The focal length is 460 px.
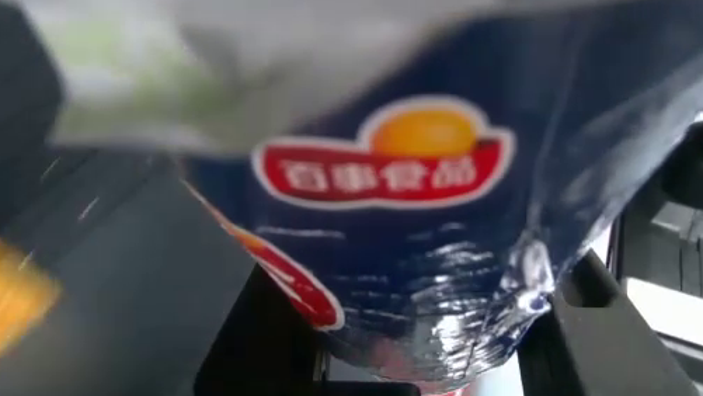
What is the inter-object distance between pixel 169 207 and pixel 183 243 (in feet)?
0.15

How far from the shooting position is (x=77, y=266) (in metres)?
0.38

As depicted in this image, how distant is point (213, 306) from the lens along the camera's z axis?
1.151ft

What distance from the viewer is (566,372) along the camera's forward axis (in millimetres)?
67

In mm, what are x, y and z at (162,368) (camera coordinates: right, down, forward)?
(-128, 116, 321)

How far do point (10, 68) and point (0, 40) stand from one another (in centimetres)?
1.7

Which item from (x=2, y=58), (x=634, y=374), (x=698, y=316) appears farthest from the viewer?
(x=698, y=316)

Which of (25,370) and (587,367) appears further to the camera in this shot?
(25,370)

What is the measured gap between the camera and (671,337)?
15.51 inches

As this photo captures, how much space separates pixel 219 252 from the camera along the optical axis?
0.39m

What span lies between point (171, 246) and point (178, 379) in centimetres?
11.6

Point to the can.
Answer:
[421,212]

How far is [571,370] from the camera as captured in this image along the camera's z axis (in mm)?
65

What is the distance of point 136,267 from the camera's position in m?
0.38

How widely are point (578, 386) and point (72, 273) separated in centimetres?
40.1

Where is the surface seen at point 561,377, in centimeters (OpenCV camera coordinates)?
(3.2, 2.7, 6.8)

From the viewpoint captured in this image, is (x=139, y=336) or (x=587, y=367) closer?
(x=587, y=367)

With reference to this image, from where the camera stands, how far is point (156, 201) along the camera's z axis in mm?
421
